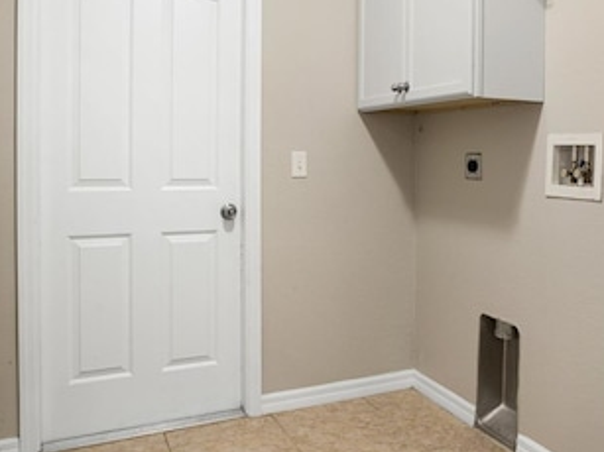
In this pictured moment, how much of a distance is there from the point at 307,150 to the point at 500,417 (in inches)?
55.9

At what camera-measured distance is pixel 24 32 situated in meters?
2.25

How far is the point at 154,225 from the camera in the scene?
101 inches

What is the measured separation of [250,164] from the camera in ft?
8.54

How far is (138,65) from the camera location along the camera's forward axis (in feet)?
8.04

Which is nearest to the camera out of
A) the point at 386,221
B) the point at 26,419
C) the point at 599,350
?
the point at 599,350

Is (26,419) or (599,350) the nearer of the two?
(599,350)

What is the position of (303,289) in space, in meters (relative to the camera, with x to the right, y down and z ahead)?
(0.02, 0.28, 2.78)

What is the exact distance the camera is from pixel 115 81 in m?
2.43

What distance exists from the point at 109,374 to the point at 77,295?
0.35 meters

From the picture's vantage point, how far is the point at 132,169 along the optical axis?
250 cm

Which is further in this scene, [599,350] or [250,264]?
[250,264]

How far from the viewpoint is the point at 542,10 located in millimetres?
1975

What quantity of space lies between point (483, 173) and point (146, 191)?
1.41m

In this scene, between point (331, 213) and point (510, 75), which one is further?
point (331, 213)

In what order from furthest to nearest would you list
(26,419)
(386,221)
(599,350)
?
(386,221)
(26,419)
(599,350)

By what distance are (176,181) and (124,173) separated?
0.20 metres

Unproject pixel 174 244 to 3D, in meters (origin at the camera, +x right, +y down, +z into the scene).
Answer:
(-0.53, 0.07, 2.60)

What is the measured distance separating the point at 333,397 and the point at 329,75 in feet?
4.97

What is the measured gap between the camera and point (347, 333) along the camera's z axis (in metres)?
2.89

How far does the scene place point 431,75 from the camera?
2139 millimetres

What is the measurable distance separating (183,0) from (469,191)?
4.84 ft

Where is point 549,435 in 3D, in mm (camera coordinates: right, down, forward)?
(906, 753, 2137)
